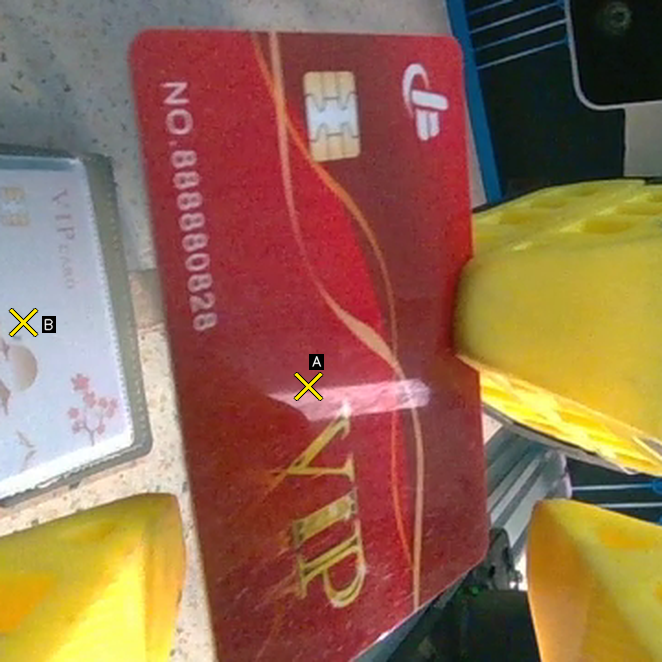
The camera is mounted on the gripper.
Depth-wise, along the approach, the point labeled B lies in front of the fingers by 11 cm.
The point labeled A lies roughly 2 cm from the fingertips.
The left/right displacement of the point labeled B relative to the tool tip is 9 cm left.
